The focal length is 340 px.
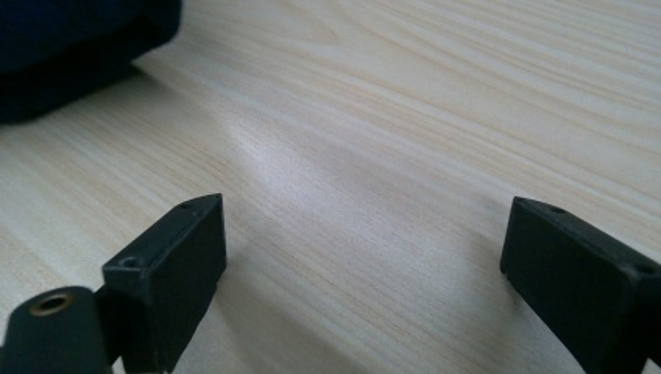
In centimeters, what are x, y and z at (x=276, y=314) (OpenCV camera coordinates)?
(-1.5, 3.7, 9.9)

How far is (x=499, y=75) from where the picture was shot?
14.1 centimetres

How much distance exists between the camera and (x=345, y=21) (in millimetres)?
157

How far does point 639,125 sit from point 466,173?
73mm

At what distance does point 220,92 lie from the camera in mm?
138

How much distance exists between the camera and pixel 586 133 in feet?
0.417

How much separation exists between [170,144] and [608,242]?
0.132m

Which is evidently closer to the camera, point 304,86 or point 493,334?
point 493,334

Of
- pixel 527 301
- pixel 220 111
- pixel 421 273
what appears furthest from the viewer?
pixel 220 111

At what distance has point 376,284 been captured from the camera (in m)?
0.103

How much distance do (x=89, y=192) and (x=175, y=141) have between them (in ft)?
0.110

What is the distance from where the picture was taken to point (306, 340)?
0.314 feet

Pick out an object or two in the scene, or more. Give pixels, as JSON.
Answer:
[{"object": "dark cloth", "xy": [70, 47]}]

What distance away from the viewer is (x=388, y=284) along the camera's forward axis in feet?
0.337

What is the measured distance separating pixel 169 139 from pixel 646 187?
0.171 meters

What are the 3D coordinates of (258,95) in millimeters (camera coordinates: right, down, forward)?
(-29, -37, 137)

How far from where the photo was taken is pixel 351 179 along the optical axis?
0.391 ft
